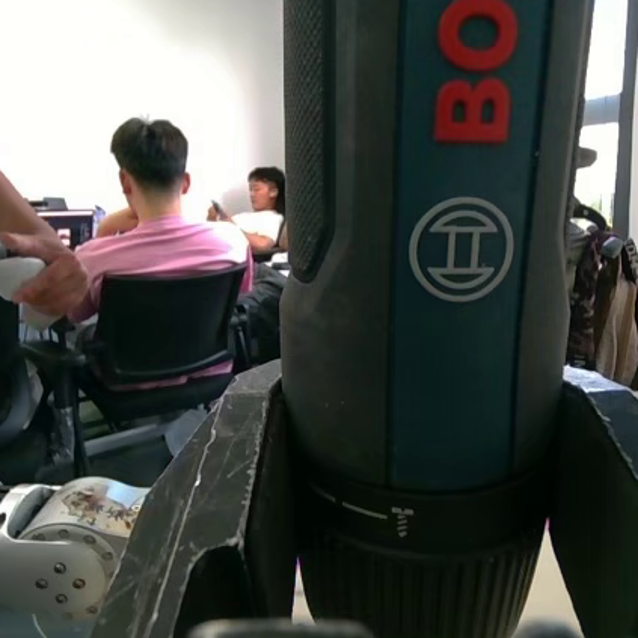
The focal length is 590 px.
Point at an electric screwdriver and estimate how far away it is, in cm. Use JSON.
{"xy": [435, 62], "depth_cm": 5.8}
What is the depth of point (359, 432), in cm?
7.0
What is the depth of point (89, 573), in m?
0.281
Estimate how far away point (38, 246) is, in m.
0.726
